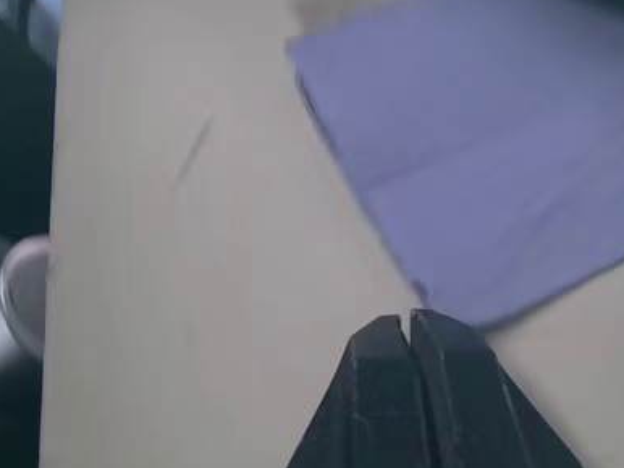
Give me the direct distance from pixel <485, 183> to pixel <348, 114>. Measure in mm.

About 35 mm, straight-line.

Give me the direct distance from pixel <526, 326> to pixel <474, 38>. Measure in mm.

About 64 mm, straight-line.

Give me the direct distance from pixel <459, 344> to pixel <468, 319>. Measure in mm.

About 24 mm, straight-line.

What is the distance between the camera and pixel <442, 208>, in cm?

It's 11.2 cm away.

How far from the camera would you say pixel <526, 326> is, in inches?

3.8 in, roughly.

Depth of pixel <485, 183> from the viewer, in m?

I'd estimate 0.112 m.

